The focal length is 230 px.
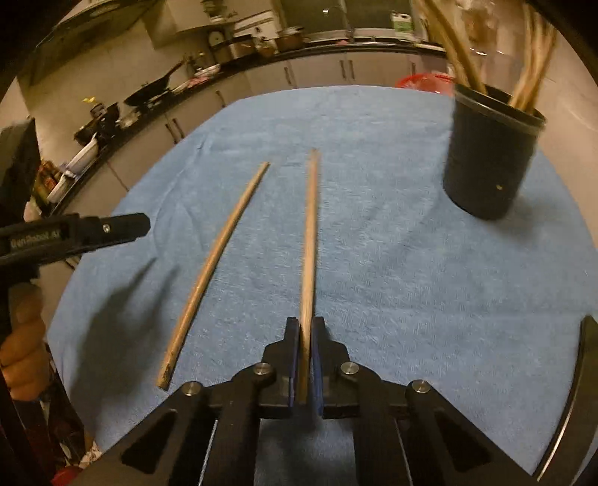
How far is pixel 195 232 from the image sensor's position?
0.192m

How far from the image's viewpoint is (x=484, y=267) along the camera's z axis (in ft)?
0.385

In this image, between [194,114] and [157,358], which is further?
[194,114]

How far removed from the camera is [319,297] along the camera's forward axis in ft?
0.439

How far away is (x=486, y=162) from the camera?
10.6 centimetres

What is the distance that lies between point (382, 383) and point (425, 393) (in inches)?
0.66

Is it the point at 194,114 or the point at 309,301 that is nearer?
the point at 309,301

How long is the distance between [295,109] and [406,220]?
309 mm

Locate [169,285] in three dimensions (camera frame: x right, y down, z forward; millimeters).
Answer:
(-108, 17, 164)

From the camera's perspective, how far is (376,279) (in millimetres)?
132

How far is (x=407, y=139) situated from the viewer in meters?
0.216

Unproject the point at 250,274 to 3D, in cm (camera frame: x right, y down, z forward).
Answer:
(-3.5, 0.7, 15.3)

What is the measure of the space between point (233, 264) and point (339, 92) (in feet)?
1.375

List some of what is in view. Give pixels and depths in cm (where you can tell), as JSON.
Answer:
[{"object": "towel", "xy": [411, 280], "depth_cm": 12.6}, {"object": "black holder", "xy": [490, 165]}]

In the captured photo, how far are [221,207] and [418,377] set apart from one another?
0.677 ft

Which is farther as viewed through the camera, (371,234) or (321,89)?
(321,89)

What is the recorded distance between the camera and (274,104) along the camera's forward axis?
1.241 feet

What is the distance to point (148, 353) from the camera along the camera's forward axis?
0.132m
